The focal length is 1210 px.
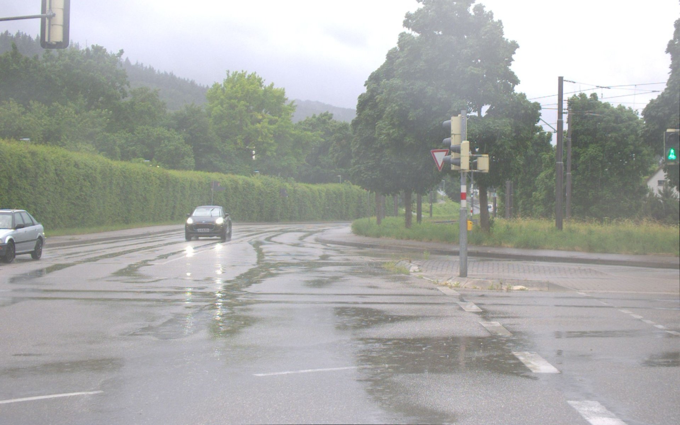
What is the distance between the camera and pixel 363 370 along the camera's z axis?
1102cm

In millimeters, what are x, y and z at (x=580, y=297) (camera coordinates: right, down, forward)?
(3961, 1443, 19799)

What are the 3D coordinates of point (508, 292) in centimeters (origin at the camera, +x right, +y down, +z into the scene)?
(295, 145, 2098)

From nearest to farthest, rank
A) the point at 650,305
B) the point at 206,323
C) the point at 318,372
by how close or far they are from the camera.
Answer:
the point at 318,372, the point at 206,323, the point at 650,305

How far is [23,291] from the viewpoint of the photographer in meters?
19.7

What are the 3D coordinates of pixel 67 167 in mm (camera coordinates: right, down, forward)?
(-12966, -1928, 58110)

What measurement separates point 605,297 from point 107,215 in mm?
49793

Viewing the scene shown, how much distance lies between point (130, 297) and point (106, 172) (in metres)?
47.6

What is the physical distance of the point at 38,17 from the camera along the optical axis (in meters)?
26.6

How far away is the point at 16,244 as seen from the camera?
30.7 m

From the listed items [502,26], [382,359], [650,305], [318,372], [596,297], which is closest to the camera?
[318,372]

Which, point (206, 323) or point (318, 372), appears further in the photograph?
point (206, 323)

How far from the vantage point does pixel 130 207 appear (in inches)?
2894

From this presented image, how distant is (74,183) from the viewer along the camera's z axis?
194 ft

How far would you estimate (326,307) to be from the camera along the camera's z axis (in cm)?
1747

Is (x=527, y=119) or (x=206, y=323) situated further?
(x=527, y=119)

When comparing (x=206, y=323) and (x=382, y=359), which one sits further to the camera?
(x=206, y=323)

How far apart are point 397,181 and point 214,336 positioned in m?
39.8

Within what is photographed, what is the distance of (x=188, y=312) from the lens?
16573mm

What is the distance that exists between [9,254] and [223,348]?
19.6 meters

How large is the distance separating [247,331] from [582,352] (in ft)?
13.4

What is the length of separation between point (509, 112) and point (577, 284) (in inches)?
923

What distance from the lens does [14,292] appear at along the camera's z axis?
19.8m
